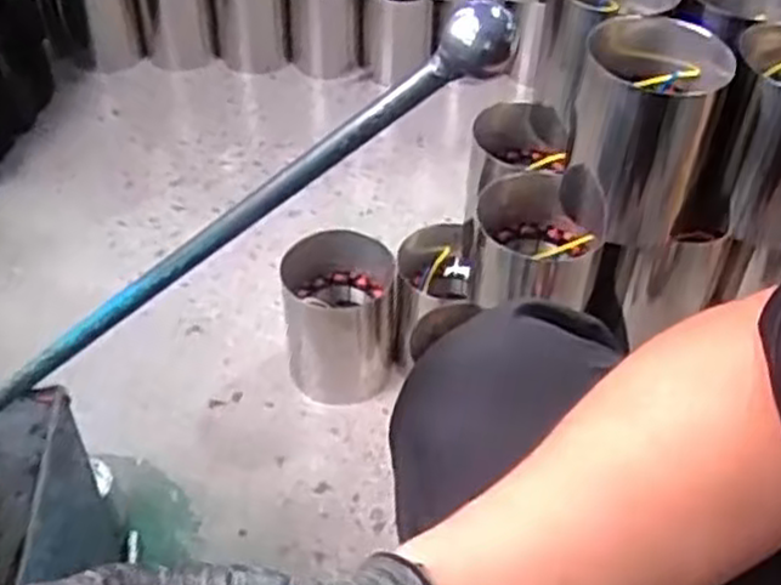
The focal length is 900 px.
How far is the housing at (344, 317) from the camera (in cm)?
101.1
